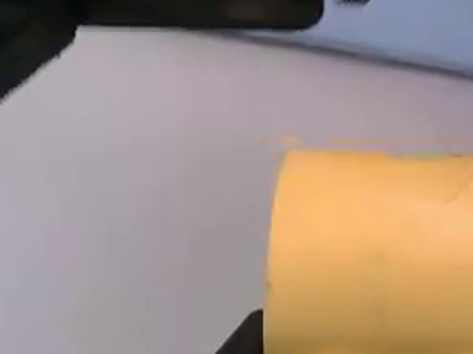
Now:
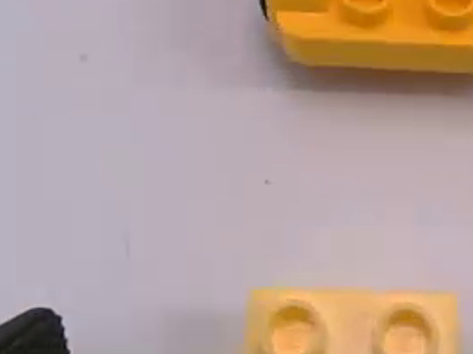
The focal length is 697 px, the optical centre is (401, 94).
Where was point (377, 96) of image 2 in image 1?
out of view
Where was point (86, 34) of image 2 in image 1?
out of view
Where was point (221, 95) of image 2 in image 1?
out of view
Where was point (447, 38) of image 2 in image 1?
out of view
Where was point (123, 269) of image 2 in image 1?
out of view
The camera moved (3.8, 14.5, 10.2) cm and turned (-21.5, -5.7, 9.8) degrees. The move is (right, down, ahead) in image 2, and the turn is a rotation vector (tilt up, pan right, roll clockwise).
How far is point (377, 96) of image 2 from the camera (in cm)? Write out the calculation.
In image 1: out of view, so can't triangulate
Depth by eye ≈ 14.6 cm
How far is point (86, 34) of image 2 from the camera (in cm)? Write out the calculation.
In image 1: out of view, so can't triangulate
Depth by eye ≈ 15.5 cm
